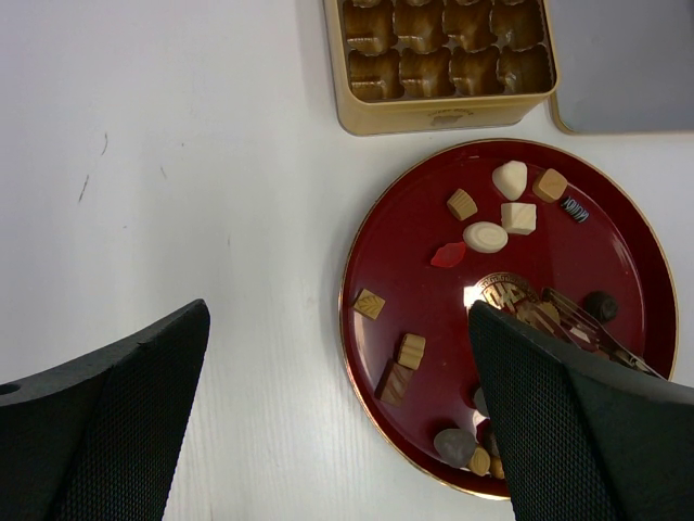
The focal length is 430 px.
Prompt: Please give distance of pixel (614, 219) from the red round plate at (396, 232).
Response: roughly 0.209 meters

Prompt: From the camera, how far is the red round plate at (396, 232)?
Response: roughly 0.371 meters

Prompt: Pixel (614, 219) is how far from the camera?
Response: roughly 0.395 meters

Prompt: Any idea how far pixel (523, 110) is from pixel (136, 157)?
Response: roughly 0.334 meters

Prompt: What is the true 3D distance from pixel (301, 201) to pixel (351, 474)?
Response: roughly 0.233 meters

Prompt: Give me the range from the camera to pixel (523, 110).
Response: roughly 0.369 meters

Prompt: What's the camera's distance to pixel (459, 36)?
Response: roughly 0.390 meters

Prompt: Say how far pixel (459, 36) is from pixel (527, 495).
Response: roughly 0.395 meters

